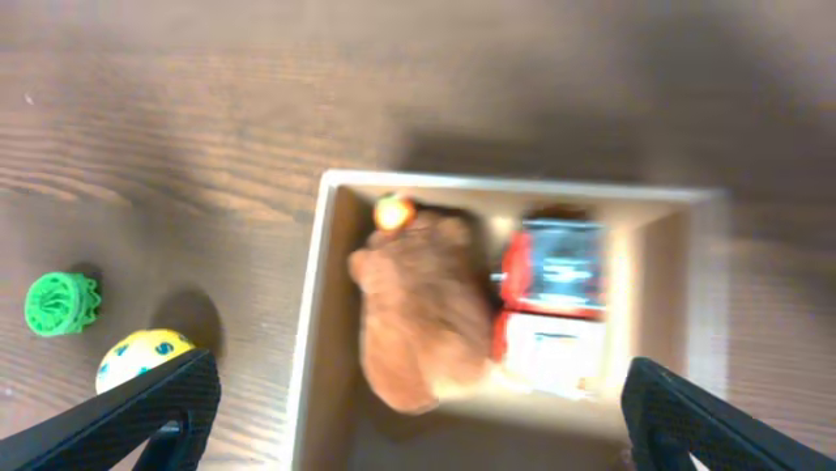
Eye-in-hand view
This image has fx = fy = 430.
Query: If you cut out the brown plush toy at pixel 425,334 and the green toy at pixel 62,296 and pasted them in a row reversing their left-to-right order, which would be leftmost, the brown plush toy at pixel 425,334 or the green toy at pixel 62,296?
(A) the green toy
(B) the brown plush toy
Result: B
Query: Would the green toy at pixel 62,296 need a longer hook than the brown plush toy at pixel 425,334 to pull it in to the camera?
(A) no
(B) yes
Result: B
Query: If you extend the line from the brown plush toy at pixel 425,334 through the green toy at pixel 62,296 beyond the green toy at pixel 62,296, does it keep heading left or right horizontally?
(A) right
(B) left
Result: B
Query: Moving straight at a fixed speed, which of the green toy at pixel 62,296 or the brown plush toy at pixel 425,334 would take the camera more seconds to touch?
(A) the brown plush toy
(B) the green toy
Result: B
